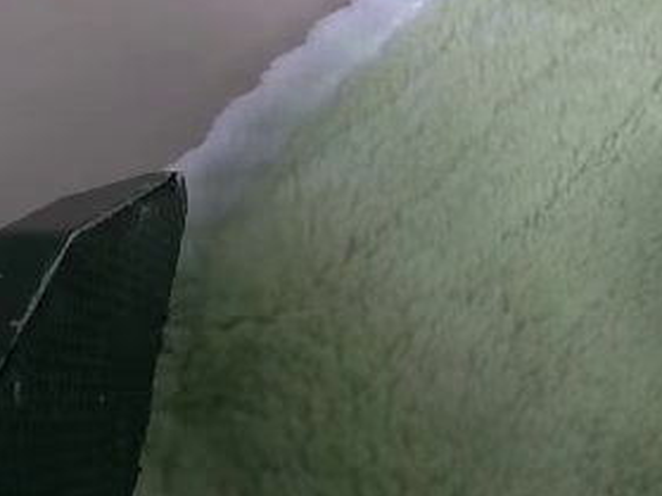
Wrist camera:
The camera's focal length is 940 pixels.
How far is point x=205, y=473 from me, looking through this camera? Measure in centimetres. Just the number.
10
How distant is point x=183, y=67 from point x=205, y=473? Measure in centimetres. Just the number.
6
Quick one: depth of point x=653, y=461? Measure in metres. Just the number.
0.10
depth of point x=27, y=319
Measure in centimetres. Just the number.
7
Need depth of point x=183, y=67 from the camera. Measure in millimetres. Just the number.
130
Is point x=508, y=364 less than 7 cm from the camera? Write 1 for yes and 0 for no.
0
